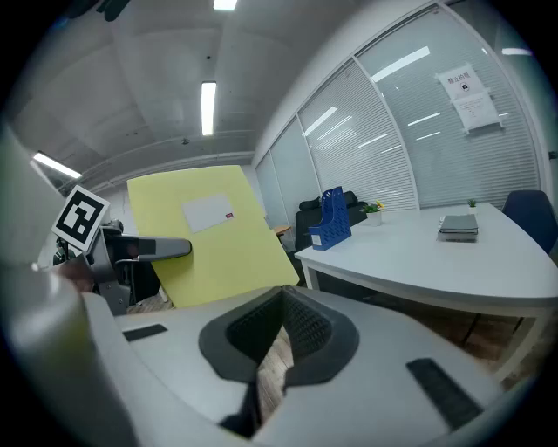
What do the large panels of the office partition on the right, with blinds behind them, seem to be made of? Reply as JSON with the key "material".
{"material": "glass"}

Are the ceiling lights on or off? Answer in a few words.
They are on

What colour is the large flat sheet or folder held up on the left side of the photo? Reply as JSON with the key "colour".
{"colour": "yellow"}

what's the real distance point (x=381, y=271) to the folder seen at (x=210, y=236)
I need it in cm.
45.1

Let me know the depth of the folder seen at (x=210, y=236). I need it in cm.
21.8

